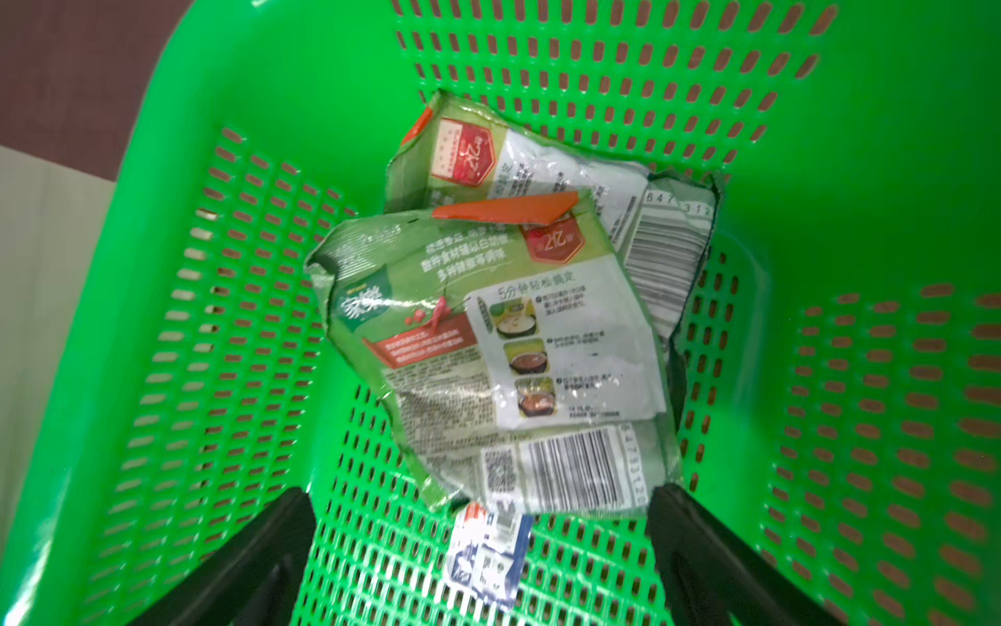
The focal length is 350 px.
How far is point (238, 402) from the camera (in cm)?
15.5
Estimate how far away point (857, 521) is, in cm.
11.5
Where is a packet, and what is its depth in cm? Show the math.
Location: (488, 324)
Opposite edges: (372, 387), (654, 339)
Span in pixels = √((654 − 372)² + (387 − 339)²) = 286 px
Real span ≈ 11.1 cm
Depth = focal length × real span / span in pixels = 350 × 11.1 / 286 = 13.6 cm
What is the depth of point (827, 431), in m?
0.13
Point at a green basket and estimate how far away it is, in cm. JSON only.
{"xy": [839, 435], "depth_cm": 12.4}
